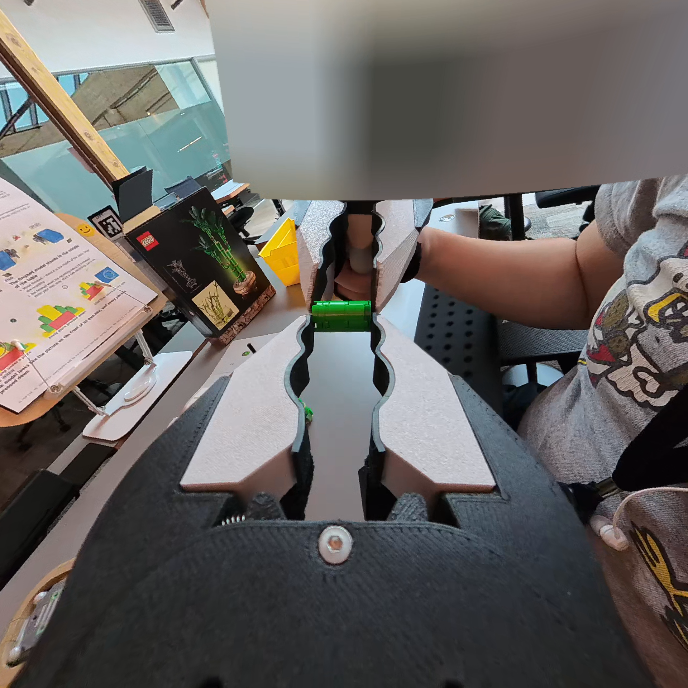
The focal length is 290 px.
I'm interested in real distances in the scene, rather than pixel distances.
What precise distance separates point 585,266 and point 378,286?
1.010ft

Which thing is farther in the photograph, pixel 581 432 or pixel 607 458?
pixel 581 432

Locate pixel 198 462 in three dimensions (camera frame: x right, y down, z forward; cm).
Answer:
(-3.4, 2.8, 6.8)

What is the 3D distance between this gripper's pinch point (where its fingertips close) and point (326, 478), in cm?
23.2

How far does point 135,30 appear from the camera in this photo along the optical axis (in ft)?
13.69

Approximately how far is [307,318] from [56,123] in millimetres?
3697

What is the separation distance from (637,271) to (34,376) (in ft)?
2.34

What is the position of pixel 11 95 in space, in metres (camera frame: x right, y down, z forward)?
(-3.551, -2.651, 3.084)

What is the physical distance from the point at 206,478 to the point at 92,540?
0.02m

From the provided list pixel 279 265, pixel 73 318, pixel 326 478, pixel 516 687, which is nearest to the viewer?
pixel 516 687

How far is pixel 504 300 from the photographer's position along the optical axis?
1.135 feet

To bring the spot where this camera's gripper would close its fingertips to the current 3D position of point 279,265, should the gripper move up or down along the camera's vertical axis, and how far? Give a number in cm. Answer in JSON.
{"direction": "up", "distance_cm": 17.0}

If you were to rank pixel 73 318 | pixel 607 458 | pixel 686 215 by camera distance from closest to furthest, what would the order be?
pixel 686 215 < pixel 607 458 < pixel 73 318

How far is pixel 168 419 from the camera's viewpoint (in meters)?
0.51

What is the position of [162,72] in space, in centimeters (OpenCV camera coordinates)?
(-286.9, -429.7, 456.3)

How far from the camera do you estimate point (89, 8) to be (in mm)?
3681

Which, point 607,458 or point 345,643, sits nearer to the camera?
point 345,643

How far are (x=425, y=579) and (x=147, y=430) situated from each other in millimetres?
607

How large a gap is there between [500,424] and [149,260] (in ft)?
1.96

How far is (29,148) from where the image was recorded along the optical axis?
10.413ft

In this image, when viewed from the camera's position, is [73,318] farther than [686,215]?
Yes

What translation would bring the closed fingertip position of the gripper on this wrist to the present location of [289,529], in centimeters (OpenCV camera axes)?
(-0.9, 4.8, -10.0)

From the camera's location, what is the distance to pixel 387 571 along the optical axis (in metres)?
0.05

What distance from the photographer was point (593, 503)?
0.19m

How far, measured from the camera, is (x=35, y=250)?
0.48 metres

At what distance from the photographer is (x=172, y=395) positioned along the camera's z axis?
570 mm

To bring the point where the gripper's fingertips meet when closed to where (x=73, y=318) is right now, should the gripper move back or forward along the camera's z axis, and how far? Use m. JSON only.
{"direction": "forward", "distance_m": 0.338}
